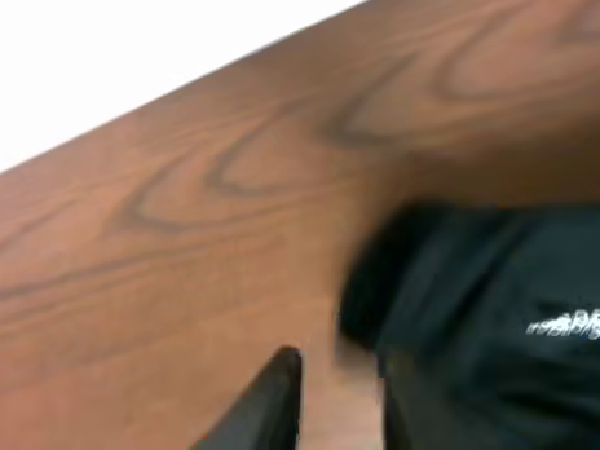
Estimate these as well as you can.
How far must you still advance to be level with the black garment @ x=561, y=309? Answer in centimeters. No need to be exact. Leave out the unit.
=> 16
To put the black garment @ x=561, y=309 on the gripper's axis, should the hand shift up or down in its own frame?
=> down
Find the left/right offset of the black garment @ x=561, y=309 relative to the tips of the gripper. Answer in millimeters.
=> right by 159
